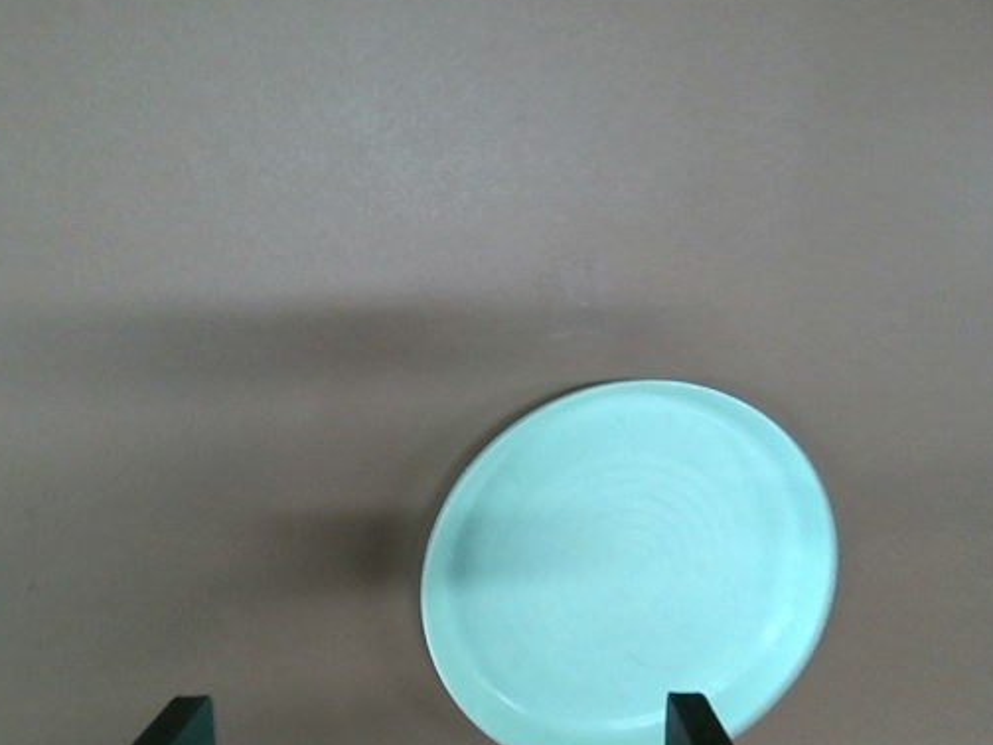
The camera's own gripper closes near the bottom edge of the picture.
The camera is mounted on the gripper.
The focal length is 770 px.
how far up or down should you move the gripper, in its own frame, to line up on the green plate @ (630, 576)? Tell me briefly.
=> Go 0.024 m down.
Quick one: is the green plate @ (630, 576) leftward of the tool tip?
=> No
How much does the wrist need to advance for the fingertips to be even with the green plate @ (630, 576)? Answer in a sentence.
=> The fingertips would draw level with the green plate @ (630, 576) after a forward move of 0.183 m.
